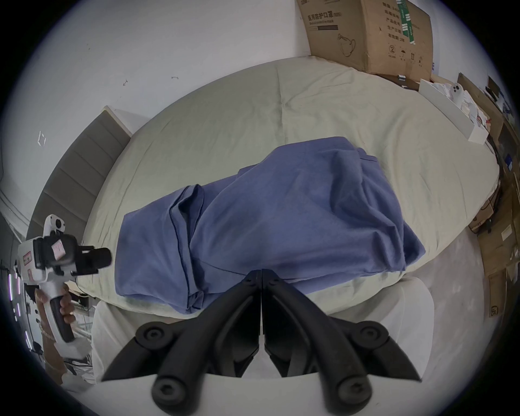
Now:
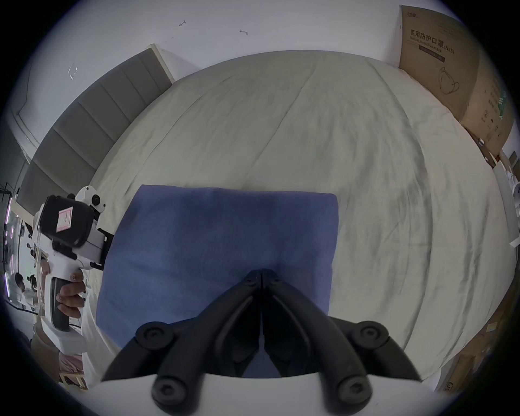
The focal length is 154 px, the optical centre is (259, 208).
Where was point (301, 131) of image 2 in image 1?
[201, 145]
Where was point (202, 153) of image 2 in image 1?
[153, 179]
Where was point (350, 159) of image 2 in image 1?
[224, 147]
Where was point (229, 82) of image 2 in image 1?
[167, 127]
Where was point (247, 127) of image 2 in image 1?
[175, 155]
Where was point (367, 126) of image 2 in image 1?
[243, 122]
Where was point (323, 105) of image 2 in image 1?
[218, 122]
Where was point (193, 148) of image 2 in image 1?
[148, 178]
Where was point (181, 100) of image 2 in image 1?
[138, 150]
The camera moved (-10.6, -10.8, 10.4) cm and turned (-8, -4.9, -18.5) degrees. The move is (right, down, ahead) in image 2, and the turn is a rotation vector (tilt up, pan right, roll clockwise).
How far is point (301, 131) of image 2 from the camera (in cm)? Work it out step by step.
Same point in image 1: (201, 145)
Lens distortion: too large to triangulate
Estimated depth ≈ 19.2 cm
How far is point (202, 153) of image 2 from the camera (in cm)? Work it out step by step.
Same point in image 1: (153, 179)
Lens distortion: too large to triangulate
Estimated depth ≈ 21.6 cm
